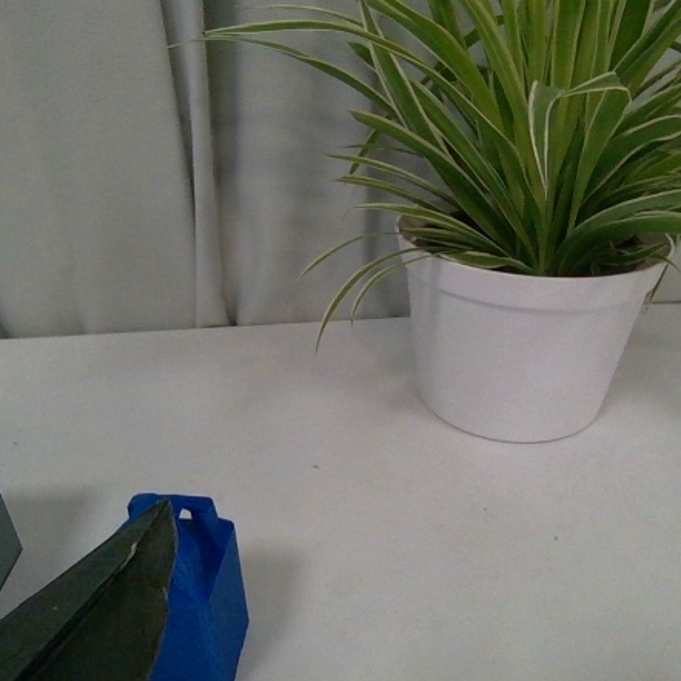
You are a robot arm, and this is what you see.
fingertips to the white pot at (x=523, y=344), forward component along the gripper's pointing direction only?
About 26.3 cm.
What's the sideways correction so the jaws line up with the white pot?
My estimate is 8.6 cm right.
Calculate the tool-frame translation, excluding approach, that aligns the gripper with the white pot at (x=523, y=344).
The gripper should go 8.6 cm right and 10.3 cm down.
